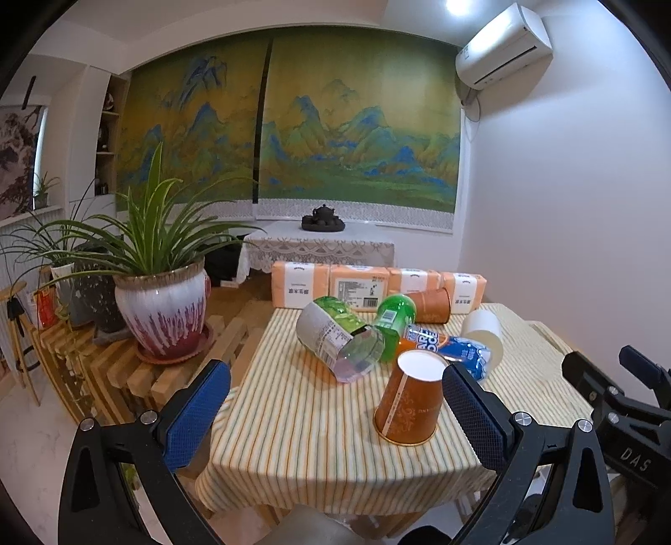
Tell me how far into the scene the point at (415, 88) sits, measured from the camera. 142.9 centimetres
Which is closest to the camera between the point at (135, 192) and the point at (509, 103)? the point at (509, 103)
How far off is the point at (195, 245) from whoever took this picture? 34.2 centimetres
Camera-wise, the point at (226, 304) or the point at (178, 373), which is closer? the point at (178, 373)
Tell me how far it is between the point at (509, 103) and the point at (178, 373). 190.5 centimetres
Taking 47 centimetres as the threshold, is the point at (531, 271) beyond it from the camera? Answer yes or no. yes
